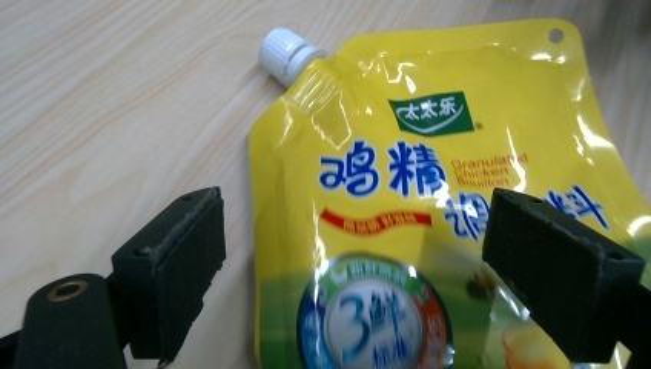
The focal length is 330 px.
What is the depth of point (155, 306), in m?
0.063
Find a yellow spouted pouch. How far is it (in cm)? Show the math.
Position in the image: (427, 119)
Edges: (253, 204), (635, 191)
Span in the image = sqrt((635 - 253)^2 + (204 - 191)^2) = 382 px
Real span ≈ 14.5 cm
Distance = focal length * real span / span in the image = 330 * 14.5 / 382 = 12.5 cm
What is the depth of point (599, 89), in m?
0.166
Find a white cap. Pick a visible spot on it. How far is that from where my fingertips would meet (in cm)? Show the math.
Where the fingertips would meet: at (354, 206), depth ≈ 11.4 cm
White cap: at (287, 53), depth ≈ 14.1 cm
Forward = object depth - fingertip depth = 14.1 - 11.4 = 2.7 cm
Right of the fingertips ≈ -2.6 cm
Down from the fingertips ≈ -6.3 cm
Straight-line distance = sqrt(forward^2 + right^2 + down^2) = sqrt(2.7^2 + (-2.6)^2 + (-6.3)^2) = 7.3 cm
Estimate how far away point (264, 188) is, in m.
0.118
